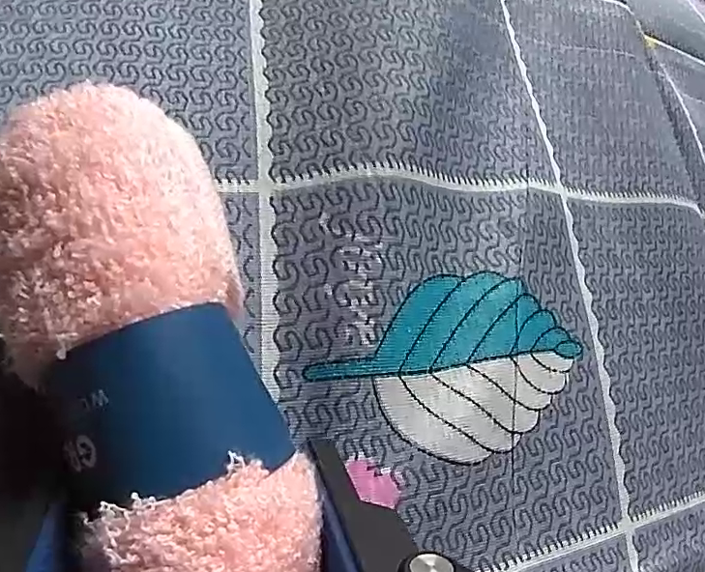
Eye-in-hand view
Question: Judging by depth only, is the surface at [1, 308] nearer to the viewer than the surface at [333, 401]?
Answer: Yes.

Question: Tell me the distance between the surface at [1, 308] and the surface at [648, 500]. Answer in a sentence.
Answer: The surface at [648, 500] lies at a distance from the surface at [1, 308] of about 18.0 cm.

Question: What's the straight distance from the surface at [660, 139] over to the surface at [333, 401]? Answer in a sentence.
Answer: The straight-line distance between the surface at [660, 139] and the surface at [333, 401] is 19.1 cm.

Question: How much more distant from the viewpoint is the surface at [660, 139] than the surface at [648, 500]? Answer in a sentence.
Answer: From the viewpoint, the surface at [660, 139] is farther than the surface at [648, 500] by approximately 7.0 cm.

